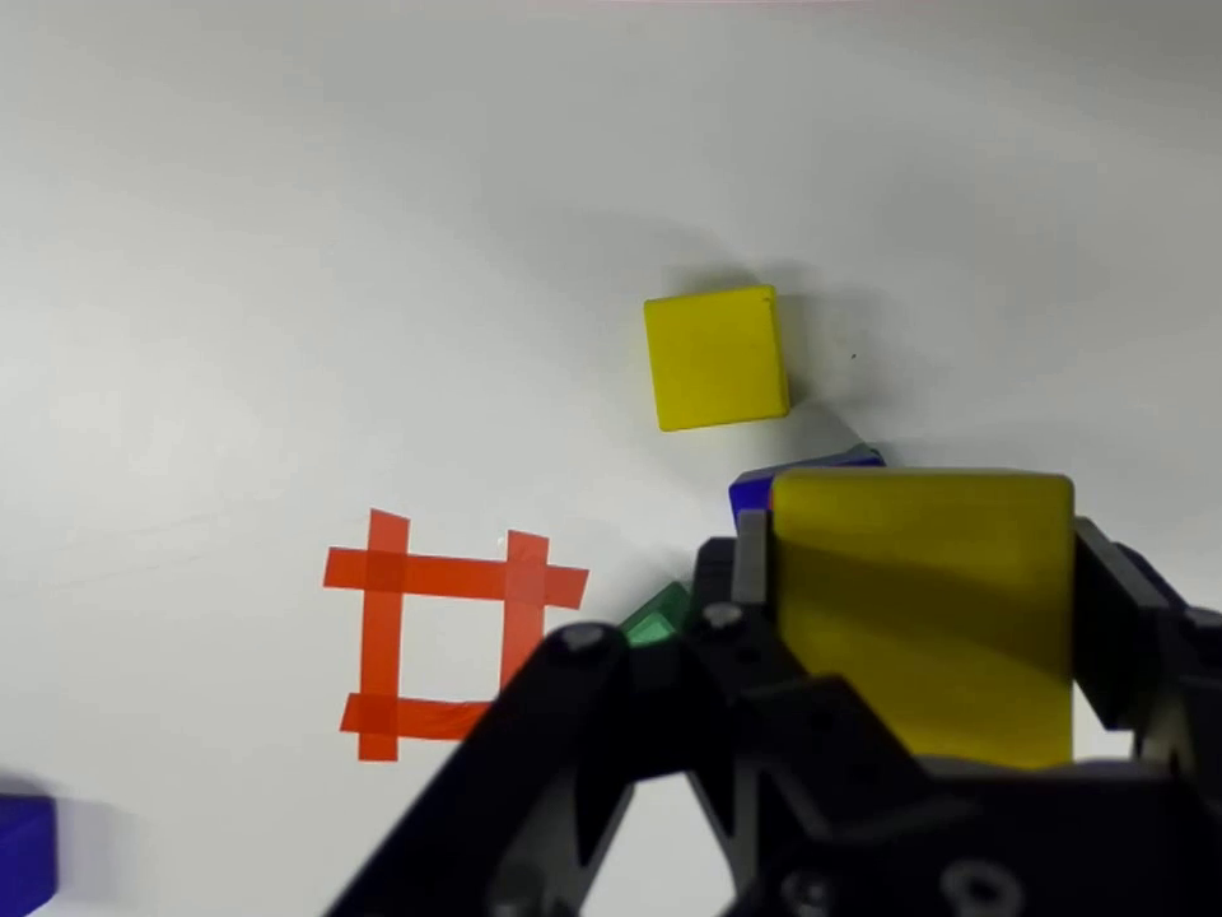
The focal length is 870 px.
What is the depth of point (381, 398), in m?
0.38
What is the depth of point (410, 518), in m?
0.39
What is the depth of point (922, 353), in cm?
36.6
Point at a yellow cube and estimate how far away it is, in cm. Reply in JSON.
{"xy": [714, 329], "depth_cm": 32.1}
